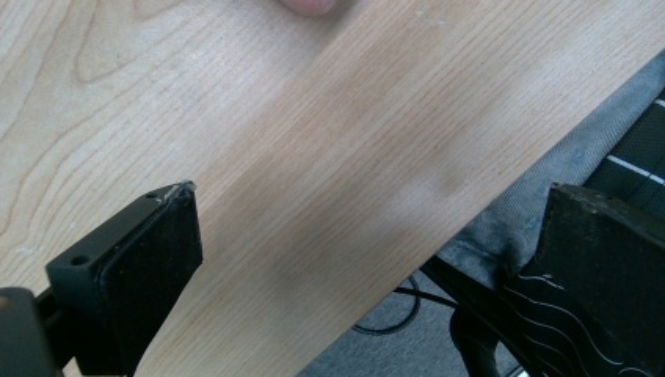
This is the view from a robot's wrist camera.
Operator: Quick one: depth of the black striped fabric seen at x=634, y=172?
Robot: 161 millimeters
